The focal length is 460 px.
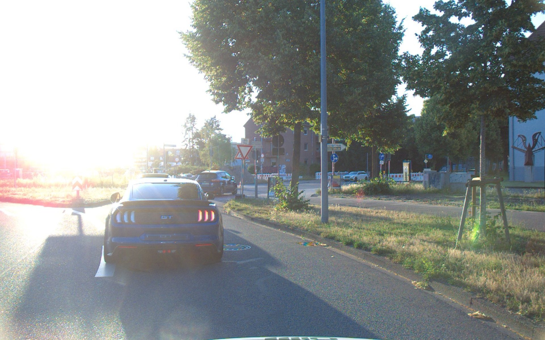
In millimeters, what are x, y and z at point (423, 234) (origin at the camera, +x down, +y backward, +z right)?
(1409, -10084, 3232)

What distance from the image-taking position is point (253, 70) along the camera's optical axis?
14.7m

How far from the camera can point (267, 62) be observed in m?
15.8

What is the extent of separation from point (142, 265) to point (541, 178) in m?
46.6

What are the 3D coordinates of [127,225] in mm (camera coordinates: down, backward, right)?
(813, -6671, -2172)

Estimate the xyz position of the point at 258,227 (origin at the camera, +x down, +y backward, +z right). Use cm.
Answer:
(162, -1301, -54)

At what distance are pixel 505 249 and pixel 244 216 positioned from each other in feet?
30.4

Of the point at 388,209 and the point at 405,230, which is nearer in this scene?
the point at 405,230

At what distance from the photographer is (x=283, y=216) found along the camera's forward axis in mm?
14667

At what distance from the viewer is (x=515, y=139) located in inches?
1812

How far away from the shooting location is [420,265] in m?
6.62

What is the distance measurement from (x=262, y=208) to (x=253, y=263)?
10063 millimetres

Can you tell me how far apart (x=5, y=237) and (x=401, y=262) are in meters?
8.92

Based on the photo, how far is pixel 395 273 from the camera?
705cm

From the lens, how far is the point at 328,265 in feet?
24.7

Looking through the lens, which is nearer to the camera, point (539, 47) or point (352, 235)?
point (539, 47)

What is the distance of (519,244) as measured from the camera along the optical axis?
8294 mm

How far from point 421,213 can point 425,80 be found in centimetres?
621

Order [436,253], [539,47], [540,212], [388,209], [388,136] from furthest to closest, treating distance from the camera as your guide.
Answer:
[388,136]
[388,209]
[540,212]
[539,47]
[436,253]

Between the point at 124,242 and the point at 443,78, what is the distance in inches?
246

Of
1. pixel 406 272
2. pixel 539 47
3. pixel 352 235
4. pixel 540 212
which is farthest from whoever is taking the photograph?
pixel 540 212

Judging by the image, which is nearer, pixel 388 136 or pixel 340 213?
pixel 340 213

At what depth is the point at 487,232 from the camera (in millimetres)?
8722
